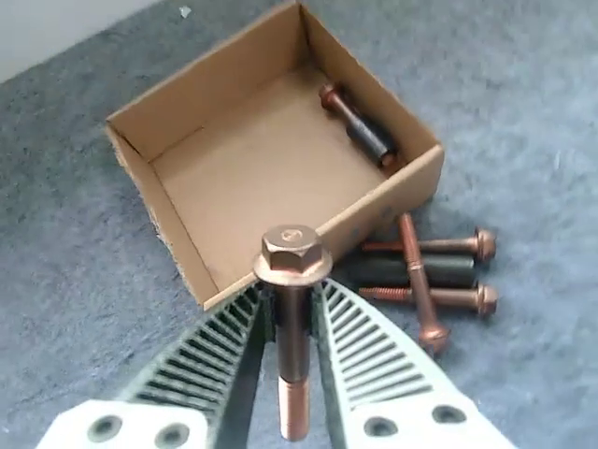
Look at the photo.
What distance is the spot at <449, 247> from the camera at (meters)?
0.244 m

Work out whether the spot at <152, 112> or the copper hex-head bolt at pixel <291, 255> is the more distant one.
The spot at <152, 112>

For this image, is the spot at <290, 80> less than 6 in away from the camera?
No

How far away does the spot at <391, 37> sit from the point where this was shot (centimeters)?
32.1 cm

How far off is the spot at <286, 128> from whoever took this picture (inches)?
12.1 in

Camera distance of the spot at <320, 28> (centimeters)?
27.9 cm

